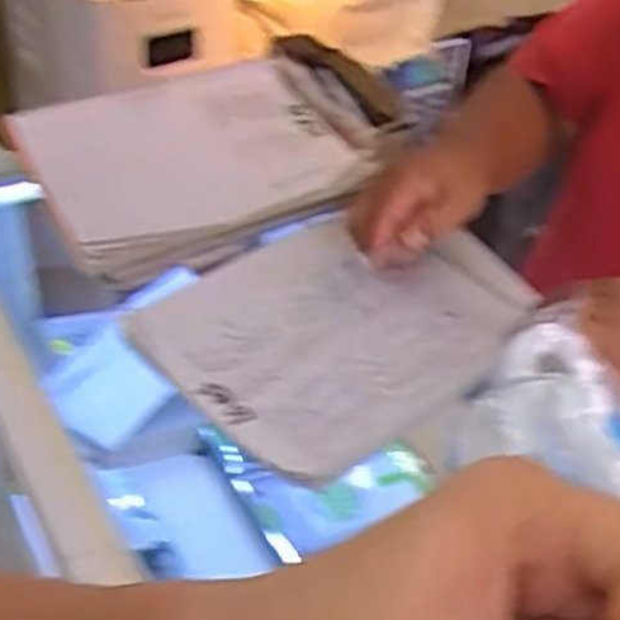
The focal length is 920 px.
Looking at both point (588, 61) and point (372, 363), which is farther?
point (588, 61)

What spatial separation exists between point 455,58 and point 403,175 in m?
1.386

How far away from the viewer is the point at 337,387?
0.614m

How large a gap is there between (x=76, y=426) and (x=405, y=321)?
1.106 feet

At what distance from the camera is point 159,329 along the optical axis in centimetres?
63.4

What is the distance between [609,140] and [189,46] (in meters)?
0.830

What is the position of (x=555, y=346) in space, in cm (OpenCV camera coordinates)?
(14.6, 2.2, 54.5)

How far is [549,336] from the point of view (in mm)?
541

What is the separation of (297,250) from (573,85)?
0.330 m

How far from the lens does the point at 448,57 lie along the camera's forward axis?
6.373 ft

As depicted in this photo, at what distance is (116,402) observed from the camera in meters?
0.858

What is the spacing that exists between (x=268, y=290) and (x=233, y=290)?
0.024 m

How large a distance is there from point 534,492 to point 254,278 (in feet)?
1.545

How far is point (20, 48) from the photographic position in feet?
5.121

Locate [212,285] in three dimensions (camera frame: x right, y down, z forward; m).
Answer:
(-0.071, -0.017, 0.673)

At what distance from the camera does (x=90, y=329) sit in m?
0.952

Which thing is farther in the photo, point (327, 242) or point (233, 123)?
point (233, 123)

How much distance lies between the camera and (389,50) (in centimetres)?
177.9

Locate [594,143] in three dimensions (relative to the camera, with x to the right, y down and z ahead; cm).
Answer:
(26.3, -15.4, 85.2)

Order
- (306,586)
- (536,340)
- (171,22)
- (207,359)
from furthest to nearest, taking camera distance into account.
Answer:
1. (171,22)
2. (207,359)
3. (536,340)
4. (306,586)

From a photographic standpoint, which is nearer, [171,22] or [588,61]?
[588,61]

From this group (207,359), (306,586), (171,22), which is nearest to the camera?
(306,586)

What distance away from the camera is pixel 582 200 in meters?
0.867
